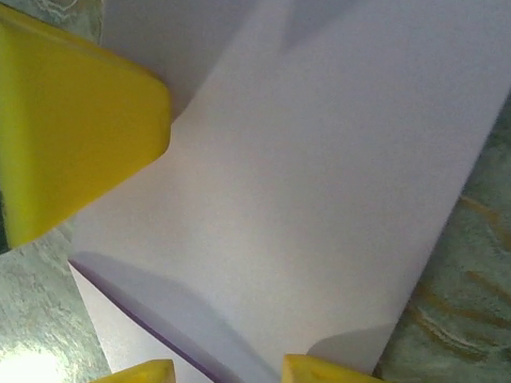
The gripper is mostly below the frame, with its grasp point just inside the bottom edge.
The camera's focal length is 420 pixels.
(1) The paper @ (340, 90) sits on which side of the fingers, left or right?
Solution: right
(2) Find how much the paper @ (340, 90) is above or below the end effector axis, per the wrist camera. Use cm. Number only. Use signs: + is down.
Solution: -6.0
